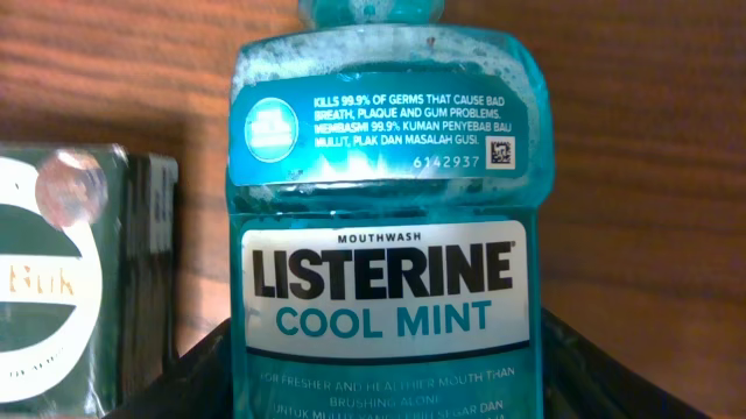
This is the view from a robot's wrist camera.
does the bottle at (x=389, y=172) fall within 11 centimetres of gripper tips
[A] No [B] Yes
B
